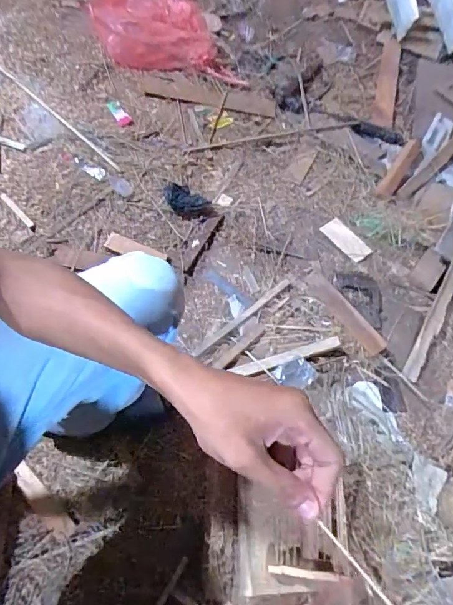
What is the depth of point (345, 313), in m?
0.933
